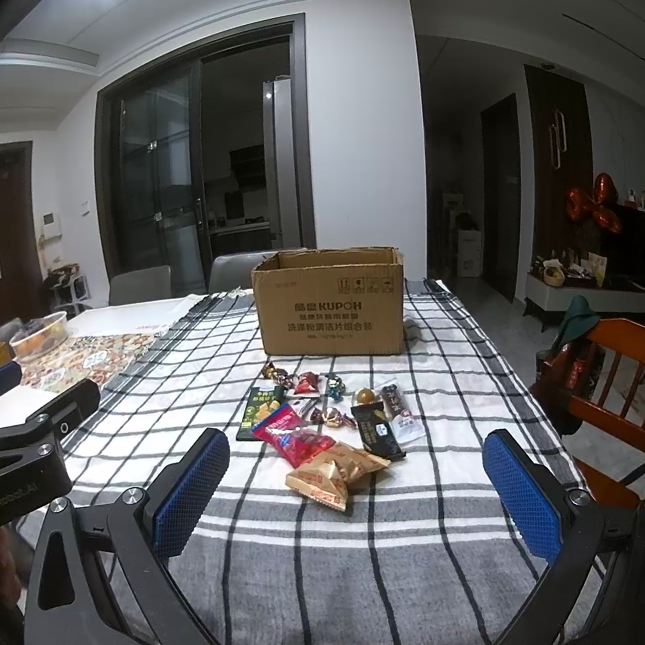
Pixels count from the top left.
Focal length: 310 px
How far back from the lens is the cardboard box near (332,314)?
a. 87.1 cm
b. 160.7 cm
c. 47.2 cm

c

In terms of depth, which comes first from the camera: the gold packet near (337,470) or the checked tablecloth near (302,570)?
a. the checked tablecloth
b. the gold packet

a

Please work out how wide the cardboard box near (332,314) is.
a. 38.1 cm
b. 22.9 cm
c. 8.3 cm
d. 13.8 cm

b

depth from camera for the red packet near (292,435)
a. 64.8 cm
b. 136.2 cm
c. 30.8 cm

c

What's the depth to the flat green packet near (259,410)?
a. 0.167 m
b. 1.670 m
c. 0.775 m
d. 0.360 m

d

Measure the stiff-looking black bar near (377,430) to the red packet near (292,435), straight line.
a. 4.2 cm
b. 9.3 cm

b

